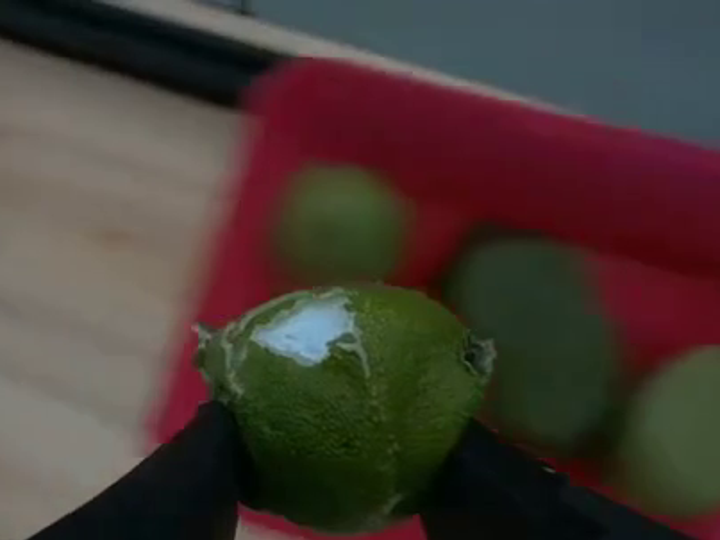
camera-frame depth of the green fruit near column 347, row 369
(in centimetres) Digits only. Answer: 8.3
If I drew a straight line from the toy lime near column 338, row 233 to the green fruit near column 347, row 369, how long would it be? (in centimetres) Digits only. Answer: 8.7
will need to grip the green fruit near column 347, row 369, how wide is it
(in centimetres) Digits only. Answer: 4.2
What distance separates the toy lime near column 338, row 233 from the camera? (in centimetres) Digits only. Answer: 16.4
